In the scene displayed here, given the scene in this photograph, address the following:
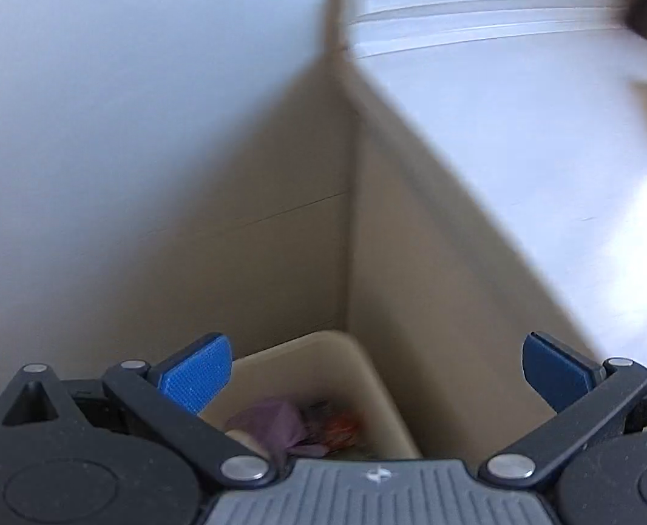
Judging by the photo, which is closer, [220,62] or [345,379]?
[220,62]

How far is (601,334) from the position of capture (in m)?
0.186

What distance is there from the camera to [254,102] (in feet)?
1.082

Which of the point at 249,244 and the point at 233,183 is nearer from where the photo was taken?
the point at 233,183

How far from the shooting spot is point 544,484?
55mm

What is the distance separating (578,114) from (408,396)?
0.374 meters

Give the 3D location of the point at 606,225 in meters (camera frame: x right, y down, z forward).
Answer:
(0.164, -0.019, 0.222)

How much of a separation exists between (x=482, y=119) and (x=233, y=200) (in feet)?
0.759

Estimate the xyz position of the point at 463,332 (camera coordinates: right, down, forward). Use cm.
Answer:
(10.7, 5.5, 33.1)

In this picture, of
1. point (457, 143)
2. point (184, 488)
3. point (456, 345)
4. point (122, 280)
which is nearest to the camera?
point (184, 488)

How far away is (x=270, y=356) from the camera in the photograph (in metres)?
0.468

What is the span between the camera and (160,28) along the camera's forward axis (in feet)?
0.819

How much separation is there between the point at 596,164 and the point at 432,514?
0.277 m

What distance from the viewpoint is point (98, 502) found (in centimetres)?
5.2

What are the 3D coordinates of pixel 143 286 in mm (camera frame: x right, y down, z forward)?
(-186, 27, 435)

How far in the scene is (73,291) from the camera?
1.291 ft

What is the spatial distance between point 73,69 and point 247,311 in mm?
370

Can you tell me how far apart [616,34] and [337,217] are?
386 millimetres

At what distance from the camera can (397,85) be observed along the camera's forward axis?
0.287 metres

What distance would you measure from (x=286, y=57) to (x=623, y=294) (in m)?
0.279

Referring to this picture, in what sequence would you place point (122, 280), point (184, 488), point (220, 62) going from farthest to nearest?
point (122, 280), point (220, 62), point (184, 488)

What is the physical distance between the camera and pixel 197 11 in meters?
0.252

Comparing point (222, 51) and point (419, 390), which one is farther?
point (419, 390)
